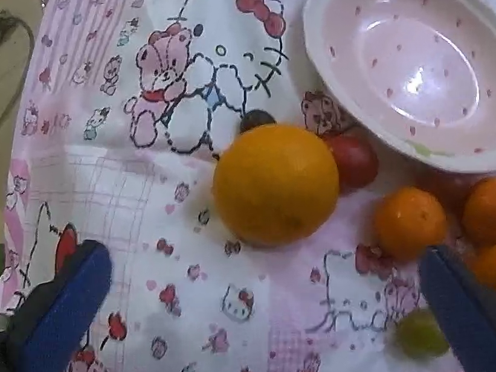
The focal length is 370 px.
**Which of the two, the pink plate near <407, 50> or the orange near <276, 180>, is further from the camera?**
the pink plate

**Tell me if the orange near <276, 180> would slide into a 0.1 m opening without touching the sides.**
yes

